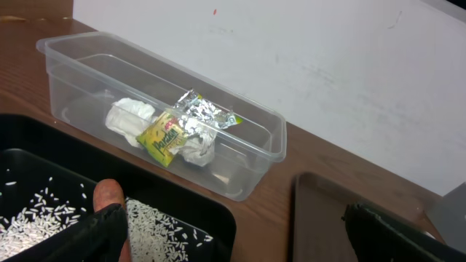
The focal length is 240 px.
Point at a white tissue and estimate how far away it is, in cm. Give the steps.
Location: (128, 120)
Edge pixels: (109, 112), (146, 127)
Apparent span = sqrt((146 - 109)^2 + (127 - 112)^2) = 40 px
Actual span: about 5.0 cm
Depth = focal length * actual span / apparent span = 240 * 5.0 / 40 = 30.0 cm
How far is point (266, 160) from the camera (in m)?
0.277
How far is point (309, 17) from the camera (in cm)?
51.1
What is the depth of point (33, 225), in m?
0.205
